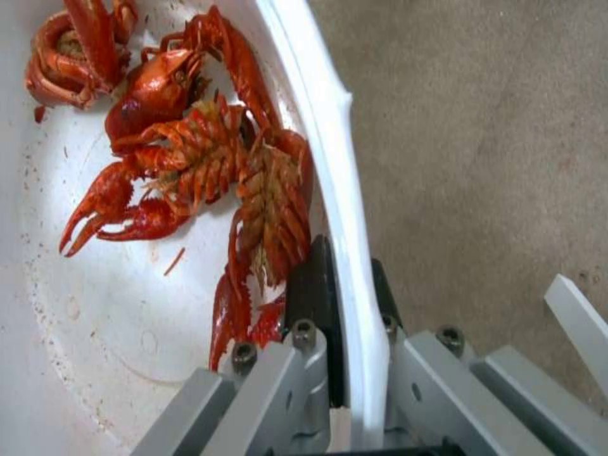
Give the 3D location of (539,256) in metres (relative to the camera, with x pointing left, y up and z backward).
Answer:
(-0.477, -0.041, -0.629)

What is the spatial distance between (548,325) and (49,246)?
81.4 cm

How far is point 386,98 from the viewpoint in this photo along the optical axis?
671 millimetres

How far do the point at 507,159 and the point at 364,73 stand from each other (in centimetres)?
31.8

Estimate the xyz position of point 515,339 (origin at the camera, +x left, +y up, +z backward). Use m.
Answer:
(-0.454, -0.177, -0.670)

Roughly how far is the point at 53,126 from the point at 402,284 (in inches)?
26.72

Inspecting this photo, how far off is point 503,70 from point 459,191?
0.189 m

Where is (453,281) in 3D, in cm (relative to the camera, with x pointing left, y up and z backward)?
(-33.1, -8.6, -69.1)

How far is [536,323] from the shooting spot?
651 millimetres

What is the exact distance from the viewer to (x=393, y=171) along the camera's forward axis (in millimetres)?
694

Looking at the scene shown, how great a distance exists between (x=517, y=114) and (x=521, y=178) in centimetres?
9.5

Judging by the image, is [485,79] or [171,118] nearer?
[171,118]

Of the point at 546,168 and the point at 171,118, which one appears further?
the point at 546,168

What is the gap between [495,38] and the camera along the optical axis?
59.3 cm

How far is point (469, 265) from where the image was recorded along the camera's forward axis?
0.676 m

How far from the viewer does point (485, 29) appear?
1.952 feet

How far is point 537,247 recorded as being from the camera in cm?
62.8

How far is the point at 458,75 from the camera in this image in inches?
24.50

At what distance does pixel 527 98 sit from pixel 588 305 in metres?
0.296

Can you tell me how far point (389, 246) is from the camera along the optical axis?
727mm

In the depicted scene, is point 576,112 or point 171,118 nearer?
point 171,118
